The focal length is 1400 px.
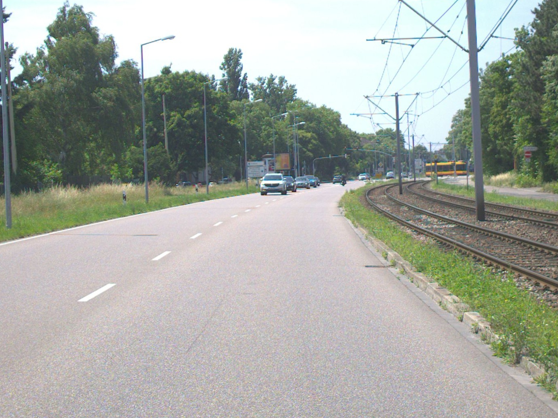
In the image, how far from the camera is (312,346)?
519 inches

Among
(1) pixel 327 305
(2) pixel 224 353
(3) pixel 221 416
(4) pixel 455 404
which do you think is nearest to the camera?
(3) pixel 221 416

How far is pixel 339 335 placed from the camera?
46.6 feet

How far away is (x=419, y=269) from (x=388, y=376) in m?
12.3

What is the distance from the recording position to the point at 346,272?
24280 mm

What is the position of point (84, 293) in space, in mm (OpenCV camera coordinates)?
(-2672, 1163, 19272)

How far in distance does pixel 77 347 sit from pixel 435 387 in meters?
3.85

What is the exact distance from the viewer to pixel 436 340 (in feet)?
44.9

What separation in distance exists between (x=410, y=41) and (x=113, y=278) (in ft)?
81.2

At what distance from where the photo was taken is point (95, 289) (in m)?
19.9

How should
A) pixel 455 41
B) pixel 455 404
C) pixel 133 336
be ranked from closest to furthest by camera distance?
pixel 455 404
pixel 133 336
pixel 455 41

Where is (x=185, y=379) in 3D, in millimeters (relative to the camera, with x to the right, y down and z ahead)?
(-725, 1311, 10853)

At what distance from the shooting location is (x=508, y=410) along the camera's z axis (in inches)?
374

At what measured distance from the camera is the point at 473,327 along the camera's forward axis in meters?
15.0

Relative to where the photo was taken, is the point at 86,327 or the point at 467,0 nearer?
the point at 86,327

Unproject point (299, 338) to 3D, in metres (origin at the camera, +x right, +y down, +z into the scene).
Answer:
(0.20, 1.27, 13.75)

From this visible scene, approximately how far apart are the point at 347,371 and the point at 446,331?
347 centimetres

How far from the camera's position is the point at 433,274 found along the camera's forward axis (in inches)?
852

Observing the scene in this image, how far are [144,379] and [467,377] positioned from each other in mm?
2558

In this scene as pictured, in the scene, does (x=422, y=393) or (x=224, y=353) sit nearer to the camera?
(x=422, y=393)

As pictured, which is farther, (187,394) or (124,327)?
(124,327)

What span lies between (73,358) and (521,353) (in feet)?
12.5

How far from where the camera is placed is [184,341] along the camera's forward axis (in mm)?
13447
